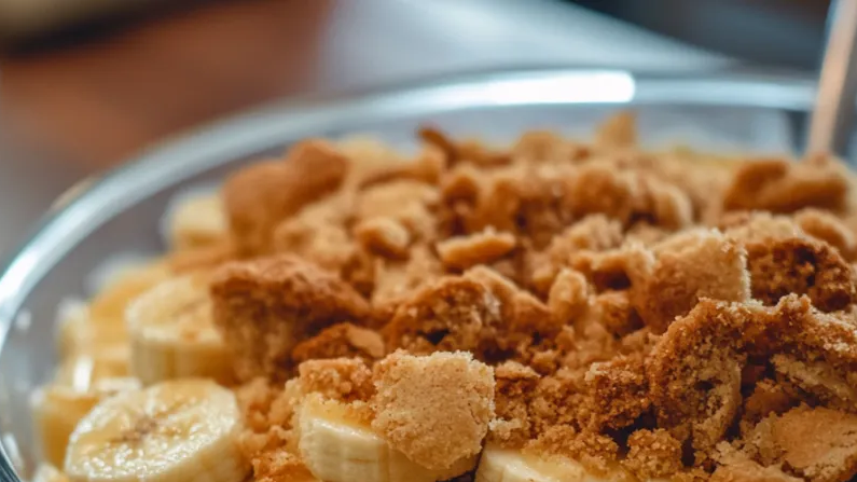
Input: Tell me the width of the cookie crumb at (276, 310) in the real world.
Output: roughly 0.019 m
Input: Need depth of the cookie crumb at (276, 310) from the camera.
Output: roughly 0.261 m
